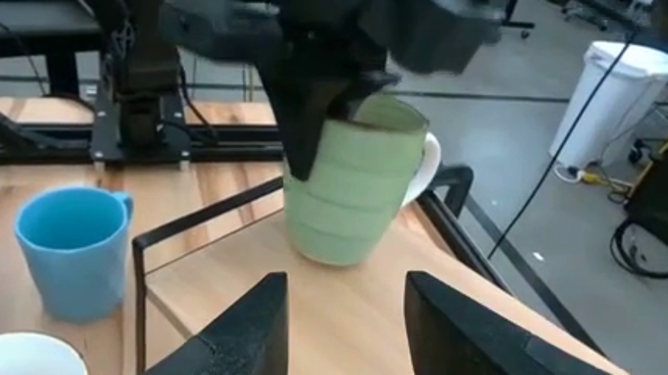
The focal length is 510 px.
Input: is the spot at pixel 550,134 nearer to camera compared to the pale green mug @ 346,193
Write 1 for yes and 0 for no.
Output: 0
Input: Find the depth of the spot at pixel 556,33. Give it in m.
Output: The depth is 5.170 metres.
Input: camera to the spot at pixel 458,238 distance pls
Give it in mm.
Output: 648 millimetres from the camera.
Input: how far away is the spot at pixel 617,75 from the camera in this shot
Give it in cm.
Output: Looks like 251.4 centimetres.
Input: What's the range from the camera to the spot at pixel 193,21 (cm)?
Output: Depth: 23.0 centimetres.
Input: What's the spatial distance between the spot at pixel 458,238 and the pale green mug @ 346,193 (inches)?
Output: Approximately 14.6 inches.
